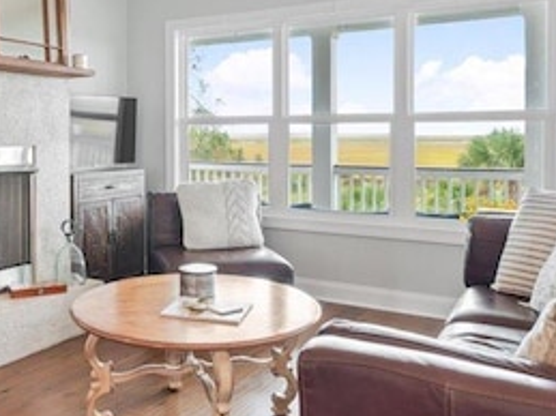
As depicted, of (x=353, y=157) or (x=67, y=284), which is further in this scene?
(x=353, y=157)

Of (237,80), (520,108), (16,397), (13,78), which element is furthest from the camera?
(237,80)

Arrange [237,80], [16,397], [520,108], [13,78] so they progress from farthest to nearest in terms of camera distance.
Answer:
[237,80]
[520,108]
[13,78]
[16,397]

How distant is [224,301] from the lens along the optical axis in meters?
2.58

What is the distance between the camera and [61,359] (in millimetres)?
3230

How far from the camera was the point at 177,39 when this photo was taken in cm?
485

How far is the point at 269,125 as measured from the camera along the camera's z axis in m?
4.72

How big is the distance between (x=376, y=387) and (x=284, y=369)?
55.4 inches

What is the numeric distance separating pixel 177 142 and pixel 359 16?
1787mm

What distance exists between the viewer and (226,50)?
15.8 feet

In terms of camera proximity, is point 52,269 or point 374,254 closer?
point 52,269

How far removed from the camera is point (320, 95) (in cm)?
455

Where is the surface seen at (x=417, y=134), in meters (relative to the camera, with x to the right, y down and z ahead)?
(0.91, -0.53, 4.28)

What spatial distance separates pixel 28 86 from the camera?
3438 mm

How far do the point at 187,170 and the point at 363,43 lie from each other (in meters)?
1.76

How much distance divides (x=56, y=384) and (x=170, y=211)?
158 centimetres

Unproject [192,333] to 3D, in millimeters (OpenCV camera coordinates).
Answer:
(-321, 440, 2189)

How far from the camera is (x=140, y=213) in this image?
4.52 m

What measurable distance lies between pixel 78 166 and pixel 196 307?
2.29m

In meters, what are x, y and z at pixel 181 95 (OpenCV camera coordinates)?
(-0.83, -0.96, 4.94)

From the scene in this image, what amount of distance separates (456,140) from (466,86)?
14.1 inches

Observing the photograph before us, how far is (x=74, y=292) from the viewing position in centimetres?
350

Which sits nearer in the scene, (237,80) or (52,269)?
(52,269)
